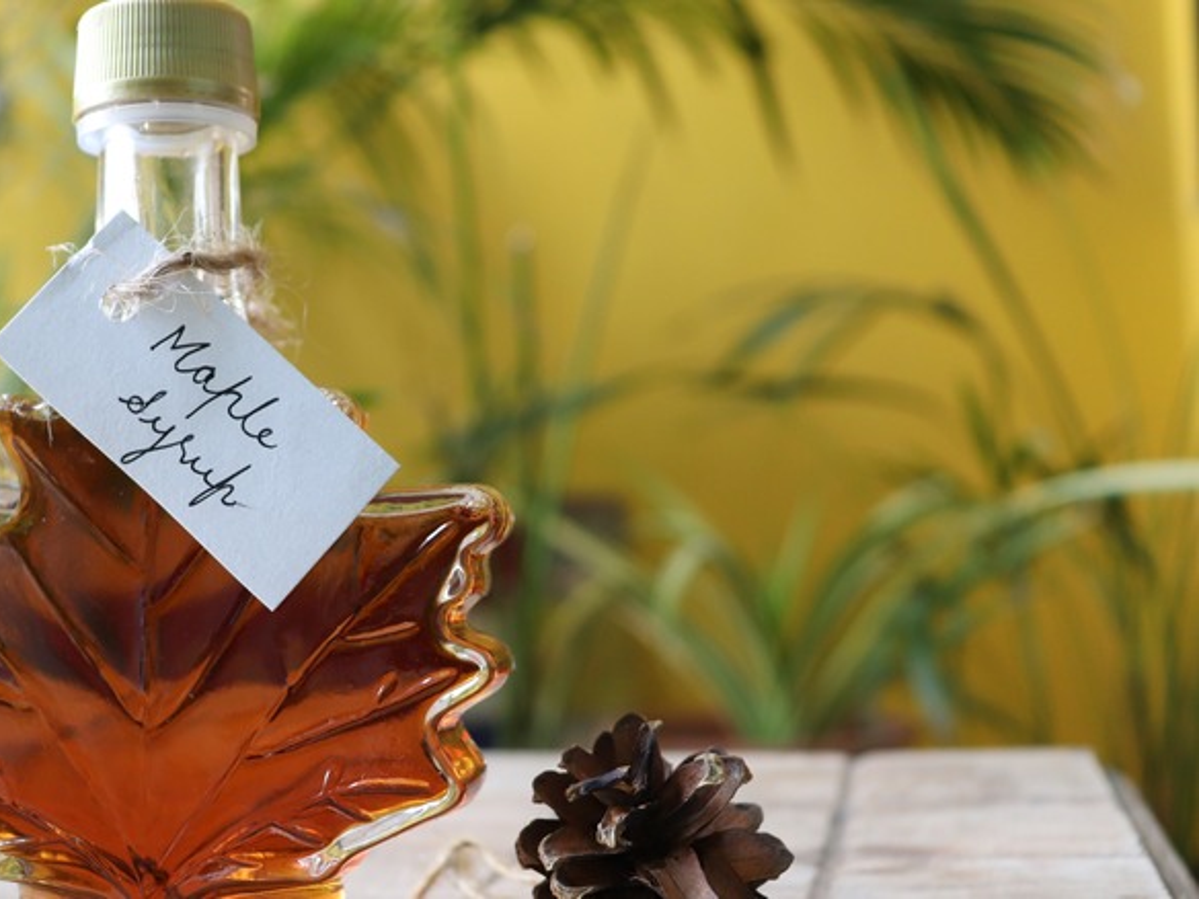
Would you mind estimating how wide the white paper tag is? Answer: 0.032 m
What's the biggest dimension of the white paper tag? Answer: 0.064 m
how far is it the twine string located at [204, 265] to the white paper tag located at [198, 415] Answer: 0.025 m
